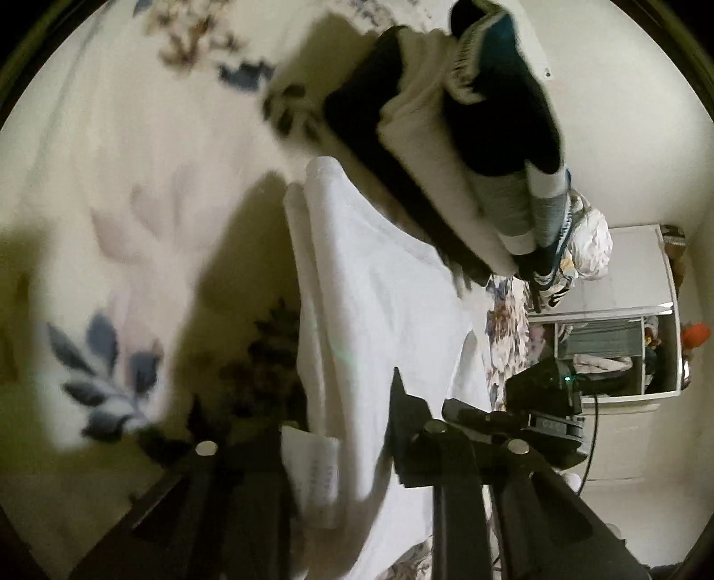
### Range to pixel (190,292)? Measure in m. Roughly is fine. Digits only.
0.09

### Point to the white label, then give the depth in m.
(313,473), 0.07 m

